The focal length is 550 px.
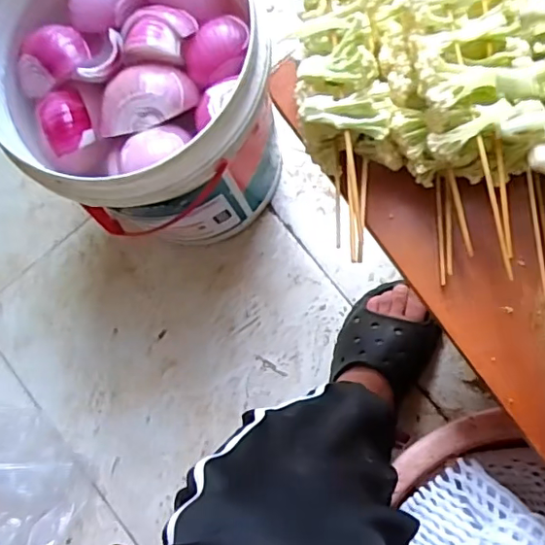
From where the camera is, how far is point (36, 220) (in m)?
0.81

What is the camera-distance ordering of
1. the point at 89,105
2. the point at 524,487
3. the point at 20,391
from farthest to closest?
the point at 20,391, the point at 89,105, the point at 524,487

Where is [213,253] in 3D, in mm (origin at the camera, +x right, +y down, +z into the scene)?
(-76, -22, 736)

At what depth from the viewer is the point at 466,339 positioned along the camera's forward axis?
1.311 ft

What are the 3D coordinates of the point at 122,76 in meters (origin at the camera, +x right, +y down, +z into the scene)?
(-0.138, -0.180, 0.557)

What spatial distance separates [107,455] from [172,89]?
45.4 cm

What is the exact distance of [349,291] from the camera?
70.3 cm

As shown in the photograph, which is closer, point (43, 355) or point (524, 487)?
point (524, 487)

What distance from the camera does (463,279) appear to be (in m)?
0.41

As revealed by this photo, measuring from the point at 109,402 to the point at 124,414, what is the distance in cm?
2.6

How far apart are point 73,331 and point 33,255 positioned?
0.12 meters

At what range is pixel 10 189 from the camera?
2.694ft

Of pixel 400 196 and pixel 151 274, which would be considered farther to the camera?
pixel 151 274

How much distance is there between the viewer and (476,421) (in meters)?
0.48

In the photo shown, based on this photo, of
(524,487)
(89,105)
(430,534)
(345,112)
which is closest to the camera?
(345,112)

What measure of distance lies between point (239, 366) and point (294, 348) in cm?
7.5

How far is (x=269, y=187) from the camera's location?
28.43 inches

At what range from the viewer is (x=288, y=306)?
710mm

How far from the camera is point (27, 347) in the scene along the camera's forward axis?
2.503 feet

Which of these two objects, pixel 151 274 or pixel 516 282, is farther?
pixel 151 274

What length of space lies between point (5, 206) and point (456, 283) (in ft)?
2.16

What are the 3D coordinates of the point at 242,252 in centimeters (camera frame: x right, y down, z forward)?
(-3.8, -2.4, 73.6)

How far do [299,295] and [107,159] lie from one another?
276mm
